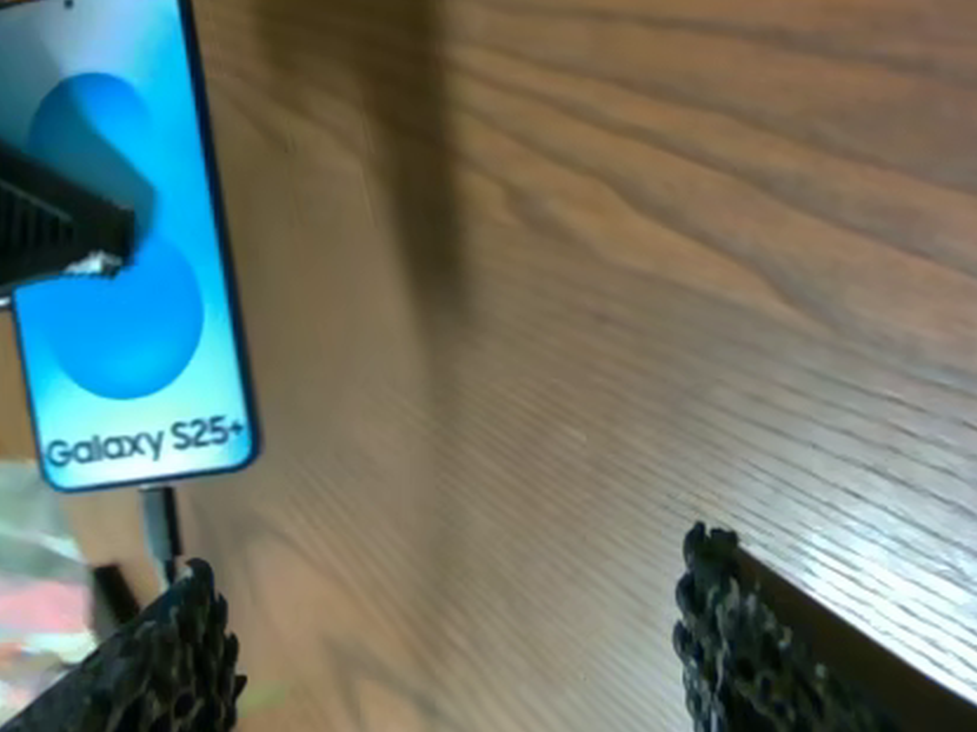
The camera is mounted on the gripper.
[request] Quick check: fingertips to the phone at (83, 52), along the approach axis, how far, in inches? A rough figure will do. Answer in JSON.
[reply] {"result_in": 7}
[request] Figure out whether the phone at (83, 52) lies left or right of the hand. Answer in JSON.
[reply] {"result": "left"}
